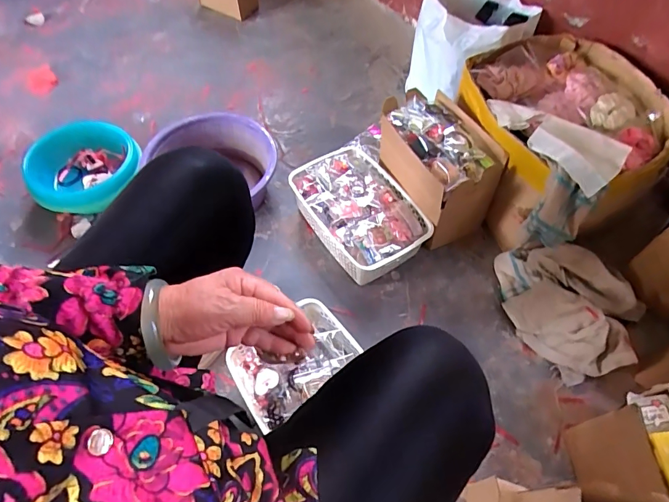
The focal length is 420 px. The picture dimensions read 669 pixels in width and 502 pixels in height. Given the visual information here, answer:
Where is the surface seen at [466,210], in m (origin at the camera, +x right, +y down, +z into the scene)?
(0.261, -0.081, 0.837)

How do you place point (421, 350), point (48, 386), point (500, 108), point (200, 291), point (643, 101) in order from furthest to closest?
1. point (643, 101)
2. point (500, 108)
3. point (421, 350)
4. point (200, 291)
5. point (48, 386)

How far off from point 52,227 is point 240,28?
0.906 m

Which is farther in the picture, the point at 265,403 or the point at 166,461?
the point at 265,403

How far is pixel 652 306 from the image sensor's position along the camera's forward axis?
2.742 feet

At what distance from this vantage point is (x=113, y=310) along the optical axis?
325 millimetres

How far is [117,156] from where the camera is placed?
105.1 cm

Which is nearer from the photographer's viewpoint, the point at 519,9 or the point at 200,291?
the point at 200,291

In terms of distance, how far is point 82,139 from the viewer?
1052mm

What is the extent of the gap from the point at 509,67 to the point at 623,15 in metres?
0.245

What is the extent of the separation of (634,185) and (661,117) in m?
0.145

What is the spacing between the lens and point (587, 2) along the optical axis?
89.5 cm

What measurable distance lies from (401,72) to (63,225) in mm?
950

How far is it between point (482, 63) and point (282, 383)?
28.46 inches

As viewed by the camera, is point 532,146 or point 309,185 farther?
point 309,185

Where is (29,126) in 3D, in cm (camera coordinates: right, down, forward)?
(-87.1, -35.6, 120.6)

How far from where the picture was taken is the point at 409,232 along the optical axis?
0.854 metres

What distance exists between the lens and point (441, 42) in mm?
992

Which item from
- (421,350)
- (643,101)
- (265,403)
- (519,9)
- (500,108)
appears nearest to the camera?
(421,350)

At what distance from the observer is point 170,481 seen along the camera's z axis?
0.686ft

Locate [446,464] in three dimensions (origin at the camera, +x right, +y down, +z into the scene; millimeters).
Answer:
(102, 194, 383)

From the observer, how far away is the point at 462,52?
97.3cm

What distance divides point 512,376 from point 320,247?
0.463 metres
